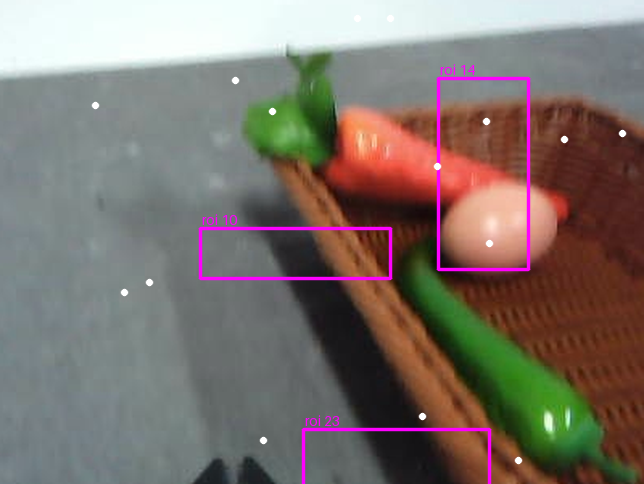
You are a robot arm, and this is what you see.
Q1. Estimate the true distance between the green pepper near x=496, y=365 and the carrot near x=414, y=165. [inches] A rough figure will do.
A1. 5

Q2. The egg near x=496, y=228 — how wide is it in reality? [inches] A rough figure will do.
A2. 2

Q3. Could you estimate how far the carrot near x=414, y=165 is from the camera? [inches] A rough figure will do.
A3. 15

